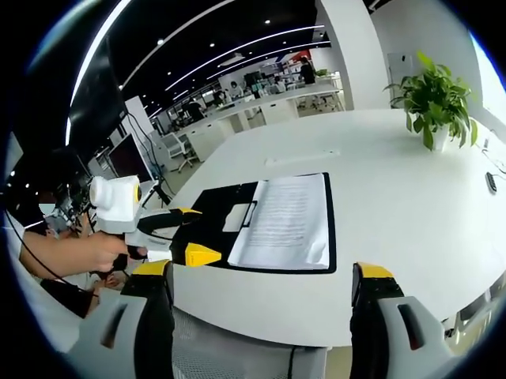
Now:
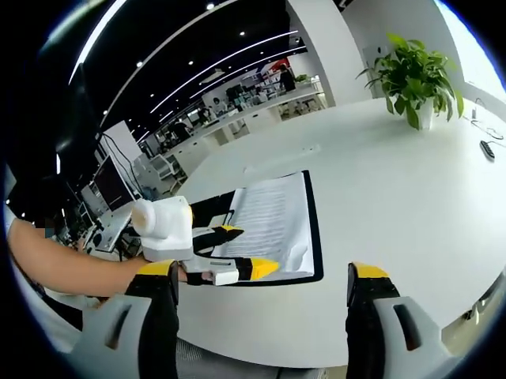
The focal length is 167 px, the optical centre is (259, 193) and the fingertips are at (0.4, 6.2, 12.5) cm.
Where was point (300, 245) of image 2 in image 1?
[320, 241]
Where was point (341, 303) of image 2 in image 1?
[347, 300]
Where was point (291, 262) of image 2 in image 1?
[312, 255]
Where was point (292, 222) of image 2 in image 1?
[313, 220]
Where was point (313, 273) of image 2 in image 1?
[328, 266]
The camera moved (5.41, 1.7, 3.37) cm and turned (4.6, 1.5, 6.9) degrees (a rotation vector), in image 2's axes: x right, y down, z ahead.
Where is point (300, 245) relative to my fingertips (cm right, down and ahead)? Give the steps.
In image 1: (320, 241)
Lens distortion: too large to triangulate
Estimated depth ≈ 26.6 cm
Right of the camera ≈ 6.9 cm
Down from the camera ≈ 8.8 cm
From the fingertips = (right, down, depth) − fingertips = (6.9, 8.8, 26.6) − (0.4, 6.2, 12.5) = (6.5, 2.6, 14.1) cm
Between the fingers? no
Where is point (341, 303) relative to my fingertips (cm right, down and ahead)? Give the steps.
In image 1: (347, 300)
Lens distortion: too large to triangulate
Estimated depth ≈ 17.0 cm
Right of the camera ≈ 11.2 cm
Down from the camera ≈ 15.1 cm
From the fingertips = (right, down, depth) − fingertips = (11.2, 15.1, 17.0) − (0.4, 6.2, 12.5) = (10.8, 8.9, 4.5) cm
Between the fingers? no
